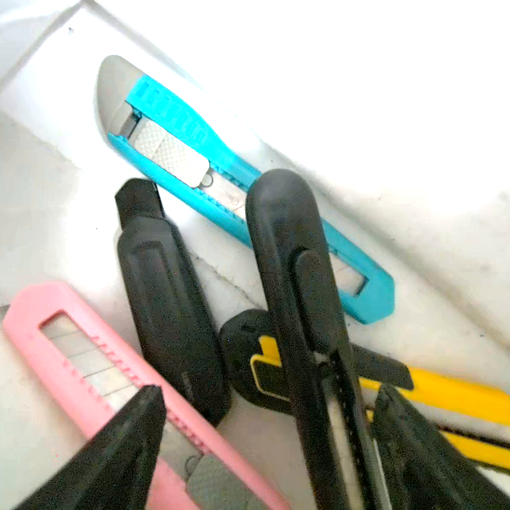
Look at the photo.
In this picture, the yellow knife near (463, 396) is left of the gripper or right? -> right
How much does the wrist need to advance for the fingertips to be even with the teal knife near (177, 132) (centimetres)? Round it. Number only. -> 7
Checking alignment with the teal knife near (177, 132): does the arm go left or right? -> left
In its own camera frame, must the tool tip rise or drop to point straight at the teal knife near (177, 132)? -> up
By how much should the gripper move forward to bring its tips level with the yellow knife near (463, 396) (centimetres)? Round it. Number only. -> 2
